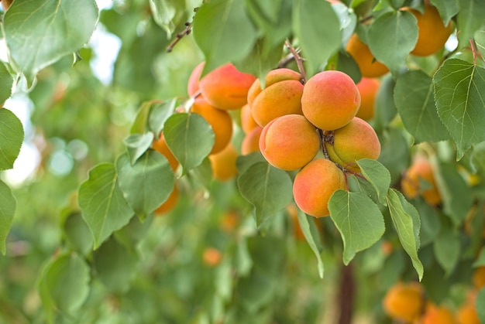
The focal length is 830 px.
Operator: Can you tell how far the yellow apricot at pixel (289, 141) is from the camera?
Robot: 62.6 cm.
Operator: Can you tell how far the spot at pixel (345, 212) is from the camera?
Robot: 59.7 cm.
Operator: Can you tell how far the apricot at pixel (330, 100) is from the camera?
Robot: 62.0 cm.
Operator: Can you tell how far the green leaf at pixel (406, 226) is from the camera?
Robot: 60.4 cm.
